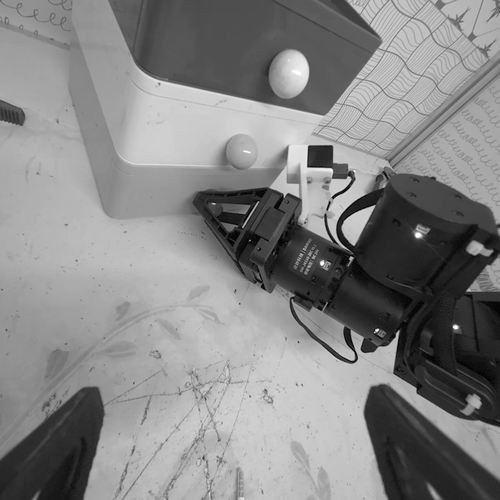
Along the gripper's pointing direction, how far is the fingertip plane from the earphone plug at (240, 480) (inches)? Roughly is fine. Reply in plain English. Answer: Around 2 in forward.
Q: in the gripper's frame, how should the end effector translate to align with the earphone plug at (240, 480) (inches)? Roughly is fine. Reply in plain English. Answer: That's 0 in to the right and 6 in down.
